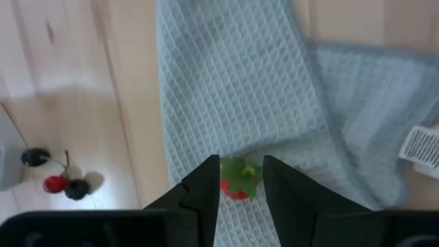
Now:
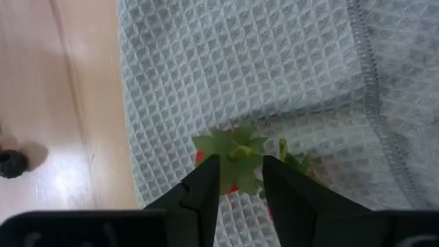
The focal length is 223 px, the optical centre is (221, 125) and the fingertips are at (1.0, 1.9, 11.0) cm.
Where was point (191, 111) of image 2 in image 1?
[212, 144]
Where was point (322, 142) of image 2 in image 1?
[302, 161]
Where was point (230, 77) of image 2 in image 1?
[238, 120]
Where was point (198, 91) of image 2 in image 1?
[216, 130]
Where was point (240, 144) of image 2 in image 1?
[248, 166]
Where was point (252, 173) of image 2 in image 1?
[257, 186]
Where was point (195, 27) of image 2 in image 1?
[212, 88]
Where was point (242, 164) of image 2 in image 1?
[249, 179]
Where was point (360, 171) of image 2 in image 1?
[329, 179]
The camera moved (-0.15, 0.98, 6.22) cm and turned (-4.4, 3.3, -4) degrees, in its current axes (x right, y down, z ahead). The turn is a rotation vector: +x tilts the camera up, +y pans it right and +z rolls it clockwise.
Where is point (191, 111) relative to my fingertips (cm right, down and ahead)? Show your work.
Same point in image 1: (212, 144)
Lens distortion: small
Corrected for the turn = (212, 144) rotated by (4.4, -3.3, 4) degrees = (198, 126)
Shift in y = 126 - 111 = 15 px
Pixels from centre = 126 - 125 = 1 px
Depth = (focal length × move down - pixels from centre × move ahead) / shift = (223 × 0.98 - 1 × 6.22) / 15 = (218.54 - 6.22) / 15 = 212.32 / 15 = 14.2 cm
Right of the camera = (x - centre x) × depth / focal length = (191 - 221) × 14.2 / 223 = -1.9 cm
Down from the camera = (y - centre y) × depth / focal length = (111 - 125) × 14.2 / 223 = -0.9 cm
Offset = (right, down, depth) - fingertips = (-1.9, -0.9, 14.2) - (1.0, 1.9, 11.0) = (-2.9, -2.8, 3.2) cm
Between the fingers? no
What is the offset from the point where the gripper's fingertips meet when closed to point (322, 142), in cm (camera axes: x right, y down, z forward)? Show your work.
Same point in image 1: (302, 161)
Lens distortion: small
Corrected for the turn = (302, 161) rotated by (4.4, -3.3, 4) degrees = (285, 148)
Shift in x = 285 - 322 = -37 px
Pixels from centre = 285 - 221 = 64 px
Depth = (focal length × move right - pixels from centre × move ahead) / shift = (223 × (-0.15) - 64 × 6.22) / (-37) = (-33.45 - 398.08) / (-37) = -431.53 / (-37) = 11.7 cm
Right of the camera = (x - centre x) × depth / focal length = (322 - 221) × 11.7 / 223 = 5.3 cm
Down from the camera = (y - centre y) × depth / focal length = (142 - 125) × 11.7 / 223 = 0.9 cm
Offset = (right, down, depth) - fingertips = (5.3, 0.9, 11.7) - (1.0, 1.9, 11.0) = (4.3, -1.0, 0.7) cm
Between the fingers? maybe
